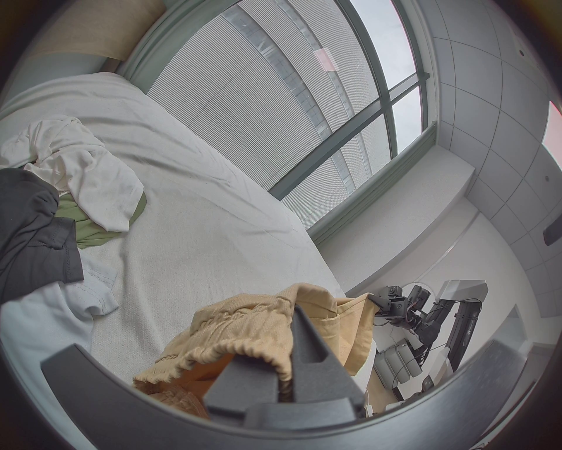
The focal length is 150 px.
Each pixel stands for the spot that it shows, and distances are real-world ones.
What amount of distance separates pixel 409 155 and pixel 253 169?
83.36 inches

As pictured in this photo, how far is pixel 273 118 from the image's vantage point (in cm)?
103.0

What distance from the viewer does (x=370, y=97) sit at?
113.8cm

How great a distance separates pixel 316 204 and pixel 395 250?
119.2cm

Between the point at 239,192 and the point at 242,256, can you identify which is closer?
the point at 242,256

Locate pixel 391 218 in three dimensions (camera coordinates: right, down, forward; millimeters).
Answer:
(1507, -85, 1781)

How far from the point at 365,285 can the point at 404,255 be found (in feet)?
2.77

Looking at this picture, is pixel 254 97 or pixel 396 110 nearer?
pixel 254 97

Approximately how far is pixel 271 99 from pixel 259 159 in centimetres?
48.8

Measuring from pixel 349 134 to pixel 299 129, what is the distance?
1.626ft

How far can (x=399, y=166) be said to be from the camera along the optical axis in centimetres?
168.3

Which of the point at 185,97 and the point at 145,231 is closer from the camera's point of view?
the point at 145,231

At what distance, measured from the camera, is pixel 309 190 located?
1582mm

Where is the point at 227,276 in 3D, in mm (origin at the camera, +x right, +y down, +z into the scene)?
(-120, 115, 324)

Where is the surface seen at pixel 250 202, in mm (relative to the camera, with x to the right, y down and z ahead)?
(-153, -120, 771)

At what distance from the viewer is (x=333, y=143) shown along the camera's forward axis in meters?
1.29

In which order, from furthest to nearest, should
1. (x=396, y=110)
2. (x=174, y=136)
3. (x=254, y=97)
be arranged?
(x=396, y=110) > (x=254, y=97) > (x=174, y=136)

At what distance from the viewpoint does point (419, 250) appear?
192.3cm

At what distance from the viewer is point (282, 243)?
72.8 cm

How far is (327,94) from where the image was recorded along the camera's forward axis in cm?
101.5

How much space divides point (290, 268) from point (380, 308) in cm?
37.8

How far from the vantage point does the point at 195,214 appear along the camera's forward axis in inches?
14.47

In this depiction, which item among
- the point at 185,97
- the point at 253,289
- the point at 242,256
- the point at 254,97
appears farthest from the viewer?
the point at 254,97
